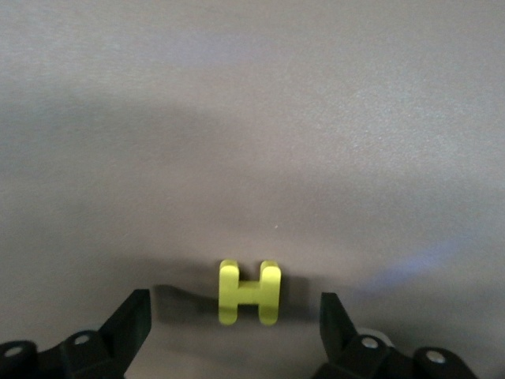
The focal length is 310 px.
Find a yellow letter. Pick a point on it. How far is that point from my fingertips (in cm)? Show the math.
Where the fingertips would meet: pixel (235, 308), depth ≈ 16.4 cm
Yellow letter: pixel (235, 292), depth ≈ 14.6 cm
Forward = object depth - fingertip depth = 14.6 - 16.4 = -1.8 cm
Right of the fingertips ≈ 0.1 cm
Down from the fingertips ≈ -1.5 cm
Total distance = √(forward² + right² + down²) = √((-1.8)² + 0.1² + (-1.5)²) = 2.3 cm
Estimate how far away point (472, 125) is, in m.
0.14
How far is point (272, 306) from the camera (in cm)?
14.9
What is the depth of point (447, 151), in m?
0.15
